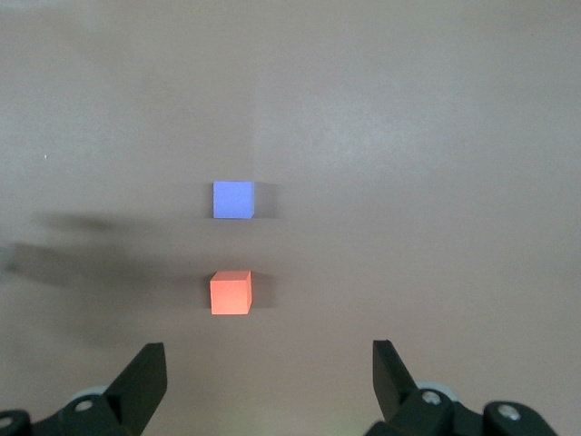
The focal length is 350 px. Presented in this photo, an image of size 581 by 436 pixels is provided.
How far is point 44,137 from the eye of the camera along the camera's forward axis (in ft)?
2.022

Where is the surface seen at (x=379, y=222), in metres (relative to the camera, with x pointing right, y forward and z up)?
(0.156, 0.635, -0.006)

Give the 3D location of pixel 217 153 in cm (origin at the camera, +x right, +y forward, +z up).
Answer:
(-13.2, 61.8, 11.5)

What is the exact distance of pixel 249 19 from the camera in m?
0.583

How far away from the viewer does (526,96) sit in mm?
598

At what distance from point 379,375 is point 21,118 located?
73.6cm

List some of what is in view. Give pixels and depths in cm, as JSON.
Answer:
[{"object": "orange block", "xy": [231, 292], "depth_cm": 59.4}]

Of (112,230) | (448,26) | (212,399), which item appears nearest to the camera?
(448,26)

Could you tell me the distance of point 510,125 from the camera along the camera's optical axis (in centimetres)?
60.6

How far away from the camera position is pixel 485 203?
0.627m

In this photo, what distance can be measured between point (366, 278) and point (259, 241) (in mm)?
210

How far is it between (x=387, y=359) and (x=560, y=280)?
69.9cm

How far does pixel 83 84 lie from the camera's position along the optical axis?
23.70 inches

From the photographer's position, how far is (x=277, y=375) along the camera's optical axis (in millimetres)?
684

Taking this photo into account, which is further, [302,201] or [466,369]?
[466,369]

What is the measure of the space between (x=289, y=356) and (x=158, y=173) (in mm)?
421

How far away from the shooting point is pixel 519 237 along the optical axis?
63.6 centimetres

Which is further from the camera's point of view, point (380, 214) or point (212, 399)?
point (212, 399)
